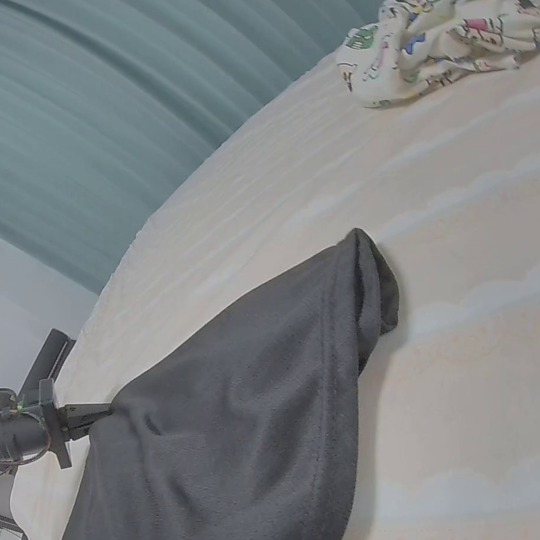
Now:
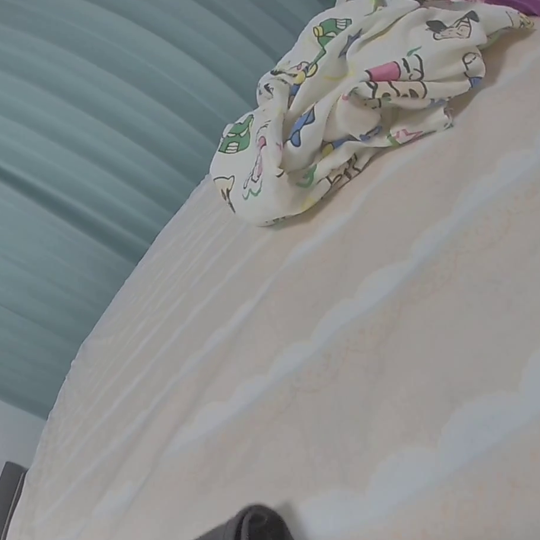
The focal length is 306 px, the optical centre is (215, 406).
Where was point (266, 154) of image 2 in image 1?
[387, 53]
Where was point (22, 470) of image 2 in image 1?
[66, 338]
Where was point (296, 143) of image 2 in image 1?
[409, 51]
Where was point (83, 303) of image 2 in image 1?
[158, 183]
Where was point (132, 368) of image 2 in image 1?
[231, 208]
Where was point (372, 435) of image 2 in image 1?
[434, 187]
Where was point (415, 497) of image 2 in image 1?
[456, 203]
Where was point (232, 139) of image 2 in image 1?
[357, 39]
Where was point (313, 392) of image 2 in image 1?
[400, 178]
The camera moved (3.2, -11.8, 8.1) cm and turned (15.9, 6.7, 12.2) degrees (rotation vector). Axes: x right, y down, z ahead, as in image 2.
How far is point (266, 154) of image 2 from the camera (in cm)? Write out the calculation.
Same point in image 1: (387, 53)
Lens distortion: too large to triangulate
Estimated depth ≈ 16.0 cm
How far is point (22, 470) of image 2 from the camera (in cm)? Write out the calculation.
Same point in image 1: (66, 338)
Lens distortion: too large to triangulate
Estimated depth ≈ 211.3 cm
